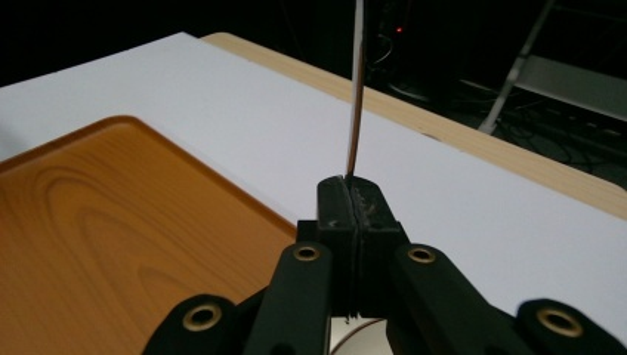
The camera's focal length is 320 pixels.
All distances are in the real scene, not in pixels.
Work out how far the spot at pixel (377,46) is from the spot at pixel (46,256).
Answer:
162.5 centimeters.
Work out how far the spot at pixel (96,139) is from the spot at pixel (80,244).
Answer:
16.6 centimeters.
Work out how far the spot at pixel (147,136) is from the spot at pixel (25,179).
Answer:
13.3 centimeters.
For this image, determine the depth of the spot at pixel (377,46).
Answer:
162.3 centimeters.
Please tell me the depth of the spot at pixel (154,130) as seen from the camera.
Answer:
40.7 centimeters.
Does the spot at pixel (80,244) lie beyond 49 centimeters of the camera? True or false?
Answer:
False.
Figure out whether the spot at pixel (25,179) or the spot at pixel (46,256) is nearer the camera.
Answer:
The spot at pixel (46,256).
